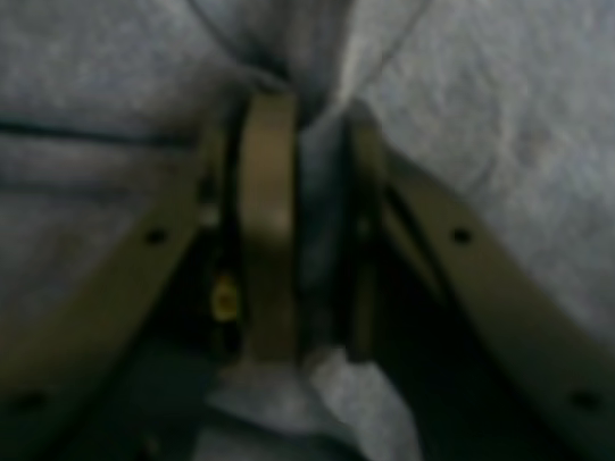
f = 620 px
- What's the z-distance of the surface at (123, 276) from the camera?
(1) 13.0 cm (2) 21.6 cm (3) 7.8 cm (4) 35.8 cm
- 3
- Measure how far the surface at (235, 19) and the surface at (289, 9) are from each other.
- 1.1 cm
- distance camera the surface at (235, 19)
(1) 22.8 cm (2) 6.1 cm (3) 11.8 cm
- 3
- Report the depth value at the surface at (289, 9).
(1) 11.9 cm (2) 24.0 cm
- 1
